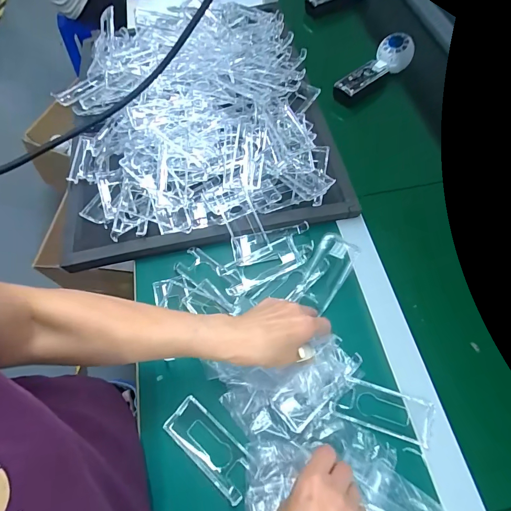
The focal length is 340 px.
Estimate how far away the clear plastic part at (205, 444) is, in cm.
36.2
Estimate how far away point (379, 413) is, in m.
0.364
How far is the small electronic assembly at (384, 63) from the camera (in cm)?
60.3
